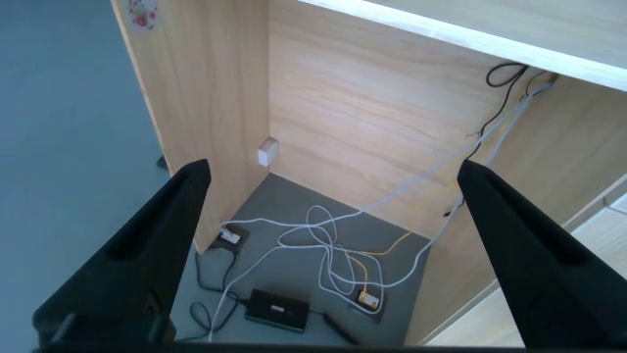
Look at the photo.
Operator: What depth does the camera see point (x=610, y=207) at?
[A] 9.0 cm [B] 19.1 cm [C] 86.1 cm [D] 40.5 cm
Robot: [D] 40.5 cm
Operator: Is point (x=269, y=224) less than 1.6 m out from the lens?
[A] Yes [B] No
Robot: [A] Yes
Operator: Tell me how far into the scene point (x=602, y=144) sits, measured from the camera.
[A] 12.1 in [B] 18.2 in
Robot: [B] 18.2 in
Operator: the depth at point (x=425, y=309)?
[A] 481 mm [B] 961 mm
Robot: [B] 961 mm
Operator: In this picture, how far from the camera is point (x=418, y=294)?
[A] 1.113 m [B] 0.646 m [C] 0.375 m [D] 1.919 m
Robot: [A] 1.113 m
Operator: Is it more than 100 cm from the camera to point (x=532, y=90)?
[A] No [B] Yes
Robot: [A] No
